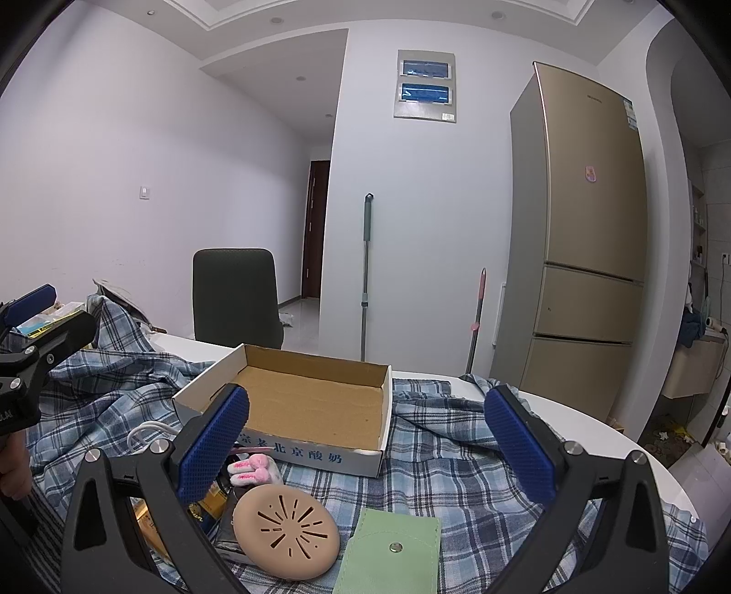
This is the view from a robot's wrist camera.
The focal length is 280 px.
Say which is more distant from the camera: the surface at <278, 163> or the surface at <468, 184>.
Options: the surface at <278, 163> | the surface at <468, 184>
the surface at <278, 163>
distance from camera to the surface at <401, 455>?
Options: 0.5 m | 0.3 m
0.3 m
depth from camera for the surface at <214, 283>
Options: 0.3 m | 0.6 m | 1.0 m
1.0 m
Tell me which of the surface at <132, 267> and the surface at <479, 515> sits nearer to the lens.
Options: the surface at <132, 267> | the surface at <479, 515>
the surface at <479, 515>
